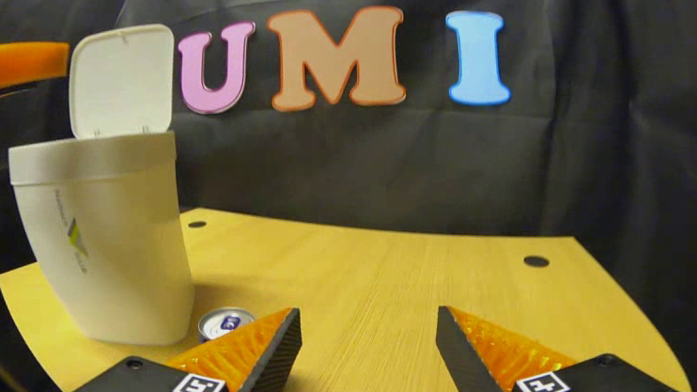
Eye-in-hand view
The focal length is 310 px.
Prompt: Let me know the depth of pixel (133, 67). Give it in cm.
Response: 34.3 cm

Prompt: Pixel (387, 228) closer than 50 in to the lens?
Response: Yes

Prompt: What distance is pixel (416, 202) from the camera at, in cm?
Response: 76.7 cm

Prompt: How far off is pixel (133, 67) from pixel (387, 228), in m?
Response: 0.703 m

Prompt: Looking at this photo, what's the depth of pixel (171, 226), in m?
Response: 0.324 m

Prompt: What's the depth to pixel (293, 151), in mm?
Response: 817 mm

